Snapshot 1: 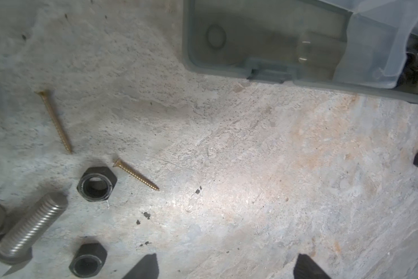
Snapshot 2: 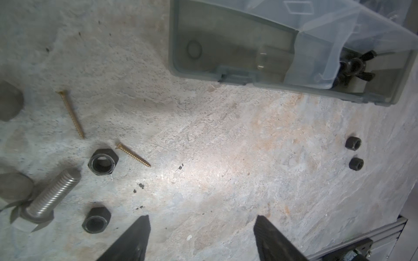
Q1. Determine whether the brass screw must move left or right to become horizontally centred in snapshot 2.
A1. right

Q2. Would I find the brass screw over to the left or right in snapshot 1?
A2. left

